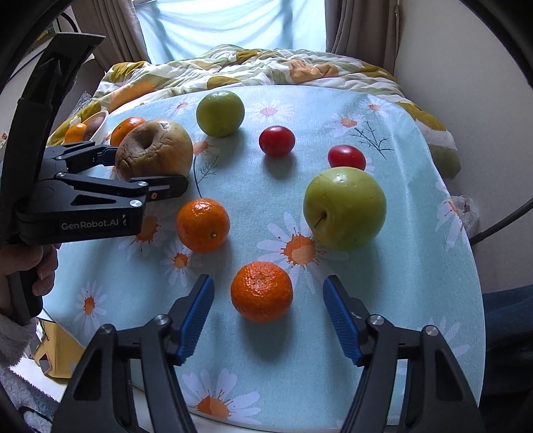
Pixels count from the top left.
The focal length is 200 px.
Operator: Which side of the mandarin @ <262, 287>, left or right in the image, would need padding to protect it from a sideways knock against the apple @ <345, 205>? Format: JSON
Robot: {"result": "right"}
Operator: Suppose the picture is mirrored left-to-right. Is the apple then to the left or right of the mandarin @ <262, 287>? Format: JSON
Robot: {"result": "left"}
